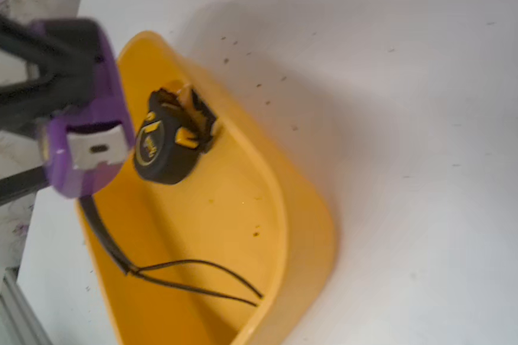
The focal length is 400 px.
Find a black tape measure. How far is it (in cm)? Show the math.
Position in the image: (174, 140)
Opposite edges: (167, 184), (180, 102)
Size in pixels = √((180 − 167)² + (184 − 102)²) = 83 px
True size ≈ 6.6 cm
Distance from the camera = focal length × true size / size in pixels = 400 × 6.6 / 83 = 31.8 cm
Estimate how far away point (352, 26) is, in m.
0.248
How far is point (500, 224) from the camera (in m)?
0.177
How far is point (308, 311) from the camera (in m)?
0.241
